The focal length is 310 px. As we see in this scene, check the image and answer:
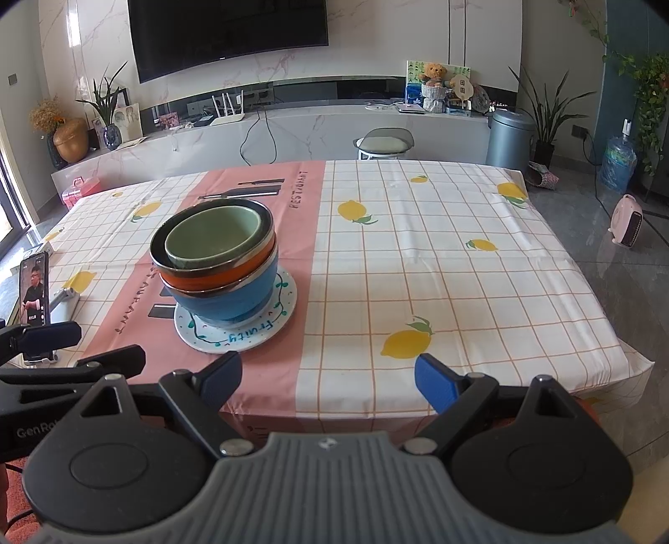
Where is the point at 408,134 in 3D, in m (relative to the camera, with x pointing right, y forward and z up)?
(0.351, 1.254, 0.656)

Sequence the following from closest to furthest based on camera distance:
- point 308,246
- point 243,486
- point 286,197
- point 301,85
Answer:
point 243,486, point 308,246, point 286,197, point 301,85

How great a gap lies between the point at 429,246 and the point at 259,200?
297 mm

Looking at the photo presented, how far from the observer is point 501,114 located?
1224 mm

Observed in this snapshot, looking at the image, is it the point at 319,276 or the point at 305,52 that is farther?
the point at 305,52

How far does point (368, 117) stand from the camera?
56.81 inches

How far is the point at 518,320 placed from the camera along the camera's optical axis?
295mm

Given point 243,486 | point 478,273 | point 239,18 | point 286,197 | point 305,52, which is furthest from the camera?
point 305,52

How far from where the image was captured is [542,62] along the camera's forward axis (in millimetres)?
1230

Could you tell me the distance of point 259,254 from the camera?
268 millimetres

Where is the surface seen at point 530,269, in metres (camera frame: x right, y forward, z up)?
(0.264, 0.352, 0.016)

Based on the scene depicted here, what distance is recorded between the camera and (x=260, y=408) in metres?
0.25

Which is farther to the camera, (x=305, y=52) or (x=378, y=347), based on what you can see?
(x=305, y=52)

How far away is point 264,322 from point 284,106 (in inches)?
66.68

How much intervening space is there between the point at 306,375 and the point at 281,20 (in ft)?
5.68

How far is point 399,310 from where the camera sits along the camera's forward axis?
12.61 inches

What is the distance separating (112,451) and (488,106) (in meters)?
2.00

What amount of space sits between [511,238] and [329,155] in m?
1.36

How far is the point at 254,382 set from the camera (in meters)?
0.27

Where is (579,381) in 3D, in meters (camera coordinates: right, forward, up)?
(0.252, 0.229, -0.100)

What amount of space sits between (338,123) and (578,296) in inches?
57.37

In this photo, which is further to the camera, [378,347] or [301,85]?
[301,85]

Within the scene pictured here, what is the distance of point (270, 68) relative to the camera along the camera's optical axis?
4.841 ft
